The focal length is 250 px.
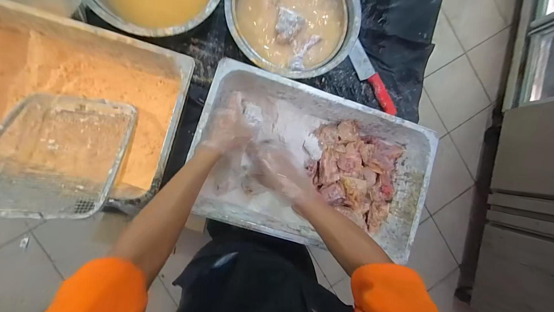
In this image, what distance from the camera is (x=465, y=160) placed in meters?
1.602

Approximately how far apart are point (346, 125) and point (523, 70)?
1.685 metres

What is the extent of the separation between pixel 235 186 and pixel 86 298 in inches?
15.84

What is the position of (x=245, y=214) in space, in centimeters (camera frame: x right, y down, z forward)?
(-7.0, 13.0, 54.8)

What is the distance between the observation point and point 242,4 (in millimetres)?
596

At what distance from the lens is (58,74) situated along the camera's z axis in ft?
1.927

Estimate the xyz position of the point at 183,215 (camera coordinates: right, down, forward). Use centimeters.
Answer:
(-15.9, 10.1, 42.2)

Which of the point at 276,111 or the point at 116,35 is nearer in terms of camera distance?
the point at 116,35

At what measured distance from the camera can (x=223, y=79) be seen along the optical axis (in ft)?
1.688

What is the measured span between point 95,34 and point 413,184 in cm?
76.0

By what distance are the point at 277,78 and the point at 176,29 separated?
0.795 ft

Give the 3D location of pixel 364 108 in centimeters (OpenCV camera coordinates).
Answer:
(20.0, -10.8, 56.6)

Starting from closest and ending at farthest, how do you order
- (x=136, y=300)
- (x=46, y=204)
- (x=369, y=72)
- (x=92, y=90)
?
(x=136, y=300)
(x=46, y=204)
(x=92, y=90)
(x=369, y=72)

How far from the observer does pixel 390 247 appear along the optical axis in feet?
1.952

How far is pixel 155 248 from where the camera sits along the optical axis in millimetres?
381

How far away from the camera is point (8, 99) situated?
57.5cm

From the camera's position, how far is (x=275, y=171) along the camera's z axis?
1.612 ft

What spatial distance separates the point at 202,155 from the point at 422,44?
71.5 cm

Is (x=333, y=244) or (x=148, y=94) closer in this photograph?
(x=333, y=244)

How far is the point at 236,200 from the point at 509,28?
7.805 feet

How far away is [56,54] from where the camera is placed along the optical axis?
573mm

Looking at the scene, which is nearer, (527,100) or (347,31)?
(347,31)

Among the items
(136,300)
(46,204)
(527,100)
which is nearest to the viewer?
(136,300)
